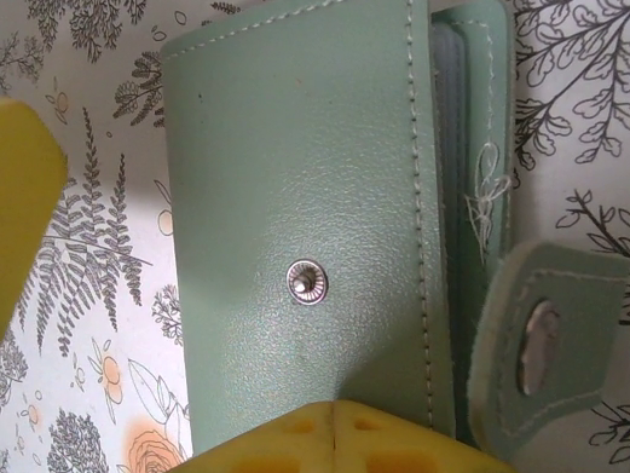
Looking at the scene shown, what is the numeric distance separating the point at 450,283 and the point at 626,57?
0.045m

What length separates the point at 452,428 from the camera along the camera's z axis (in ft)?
0.258

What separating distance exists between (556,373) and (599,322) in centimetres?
1.2

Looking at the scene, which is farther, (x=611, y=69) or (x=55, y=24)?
(x=55, y=24)

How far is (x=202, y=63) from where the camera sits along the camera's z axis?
3.99 inches

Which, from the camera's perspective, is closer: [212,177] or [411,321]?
[411,321]

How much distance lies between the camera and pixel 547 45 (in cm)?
7.7

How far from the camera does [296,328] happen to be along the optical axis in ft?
0.310

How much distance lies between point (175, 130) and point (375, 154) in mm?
52

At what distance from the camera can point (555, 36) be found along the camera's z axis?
0.249ft

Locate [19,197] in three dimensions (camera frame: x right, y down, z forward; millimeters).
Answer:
(-47, -6, 76)

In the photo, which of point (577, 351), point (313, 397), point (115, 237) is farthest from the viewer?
point (115, 237)

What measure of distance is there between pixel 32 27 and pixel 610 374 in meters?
0.219

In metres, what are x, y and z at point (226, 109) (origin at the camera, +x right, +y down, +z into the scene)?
(-0.018, -0.026, 0.098)

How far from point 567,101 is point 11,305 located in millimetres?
93

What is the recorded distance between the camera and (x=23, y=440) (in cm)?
23.1

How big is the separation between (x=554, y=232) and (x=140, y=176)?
120 millimetres

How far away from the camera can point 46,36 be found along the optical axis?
179mm

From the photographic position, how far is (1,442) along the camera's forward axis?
24.8 cm

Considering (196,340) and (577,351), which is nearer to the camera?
(577,351)

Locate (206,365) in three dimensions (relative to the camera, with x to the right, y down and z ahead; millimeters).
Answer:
(-26, 31, 113)

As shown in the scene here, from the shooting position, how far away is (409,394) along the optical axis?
82mm

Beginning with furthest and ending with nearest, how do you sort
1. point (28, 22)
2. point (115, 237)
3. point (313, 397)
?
point (28, 22) → point (115, 237) → point (313, 397)
